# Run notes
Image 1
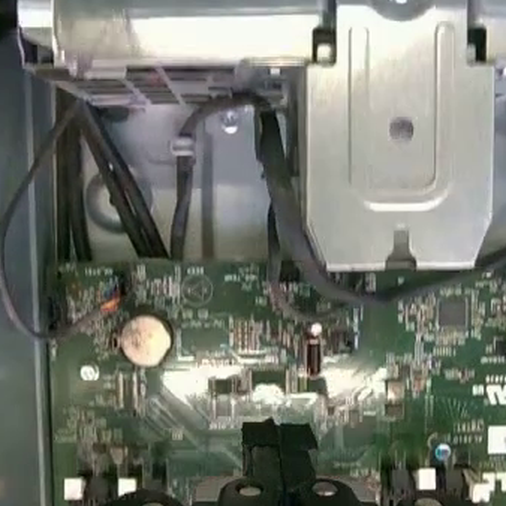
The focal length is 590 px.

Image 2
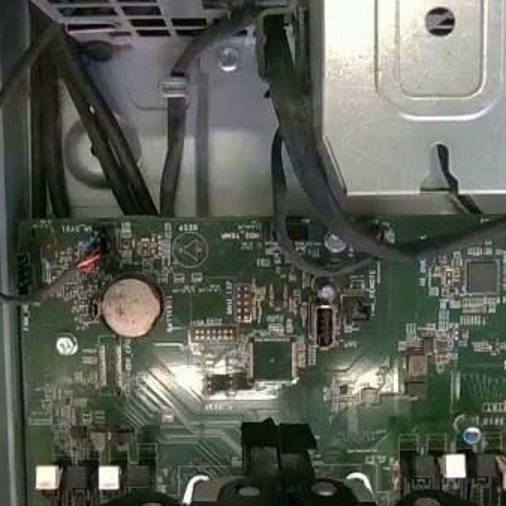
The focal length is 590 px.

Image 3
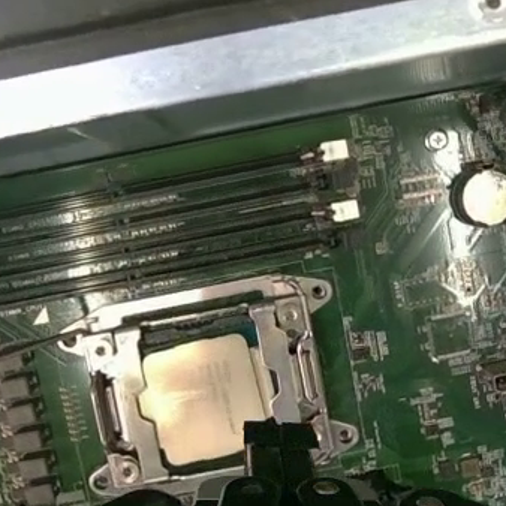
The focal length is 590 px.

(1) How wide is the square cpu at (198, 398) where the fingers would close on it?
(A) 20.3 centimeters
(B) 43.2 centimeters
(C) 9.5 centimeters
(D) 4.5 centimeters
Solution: (D)
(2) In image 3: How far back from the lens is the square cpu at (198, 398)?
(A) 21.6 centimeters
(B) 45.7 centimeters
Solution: (A)
